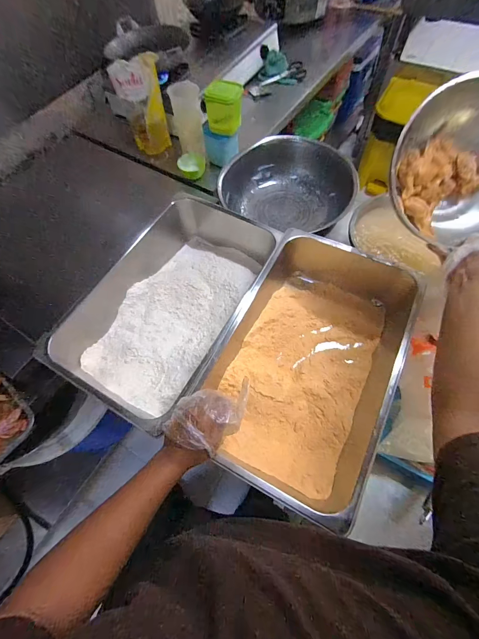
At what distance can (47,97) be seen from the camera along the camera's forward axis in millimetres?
1230

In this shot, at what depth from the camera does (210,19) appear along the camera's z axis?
3.776 feet

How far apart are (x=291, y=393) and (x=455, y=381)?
1.086 ft

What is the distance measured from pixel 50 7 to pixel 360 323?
5.383 feet

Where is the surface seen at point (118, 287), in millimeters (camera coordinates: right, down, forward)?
(-299, -80, 711)

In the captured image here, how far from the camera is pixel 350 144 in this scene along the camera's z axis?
221.4 centimetres

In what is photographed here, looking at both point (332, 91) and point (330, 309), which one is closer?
point (330, 309)

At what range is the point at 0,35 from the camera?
1038 millimetres

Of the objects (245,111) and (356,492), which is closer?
(356,492)

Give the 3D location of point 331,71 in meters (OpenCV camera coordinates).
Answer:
(0.390, -1.048, 1.215)

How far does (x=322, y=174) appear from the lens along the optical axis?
34.91 inches

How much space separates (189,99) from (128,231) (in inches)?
16.43

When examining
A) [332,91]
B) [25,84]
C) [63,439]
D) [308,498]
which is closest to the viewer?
[308,498]

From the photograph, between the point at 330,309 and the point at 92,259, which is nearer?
the point at 330,309

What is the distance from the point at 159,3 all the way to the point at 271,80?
0.86 meters

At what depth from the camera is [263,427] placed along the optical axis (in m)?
0.60

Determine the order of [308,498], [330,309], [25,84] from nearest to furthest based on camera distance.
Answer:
[308,498] < [330,309] < [25,84]

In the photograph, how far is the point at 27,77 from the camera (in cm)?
116.0

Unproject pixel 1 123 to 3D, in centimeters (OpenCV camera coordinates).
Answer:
(-93.7, -77.0, 113.0)

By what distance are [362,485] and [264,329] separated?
369 mm

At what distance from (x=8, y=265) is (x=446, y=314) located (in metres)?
0.98

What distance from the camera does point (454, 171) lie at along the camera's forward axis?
556 millimetres

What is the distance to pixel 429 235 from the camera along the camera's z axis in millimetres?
552
